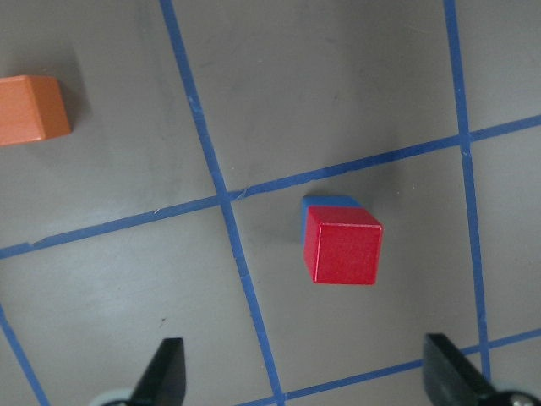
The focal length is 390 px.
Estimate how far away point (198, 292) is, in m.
0.396
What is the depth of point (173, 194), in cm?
36.8
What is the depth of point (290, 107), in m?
0.354
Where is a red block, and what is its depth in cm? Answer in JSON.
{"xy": [342, 238], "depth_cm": 28.9}
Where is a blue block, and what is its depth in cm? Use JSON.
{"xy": [308, 200], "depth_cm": 36.1}
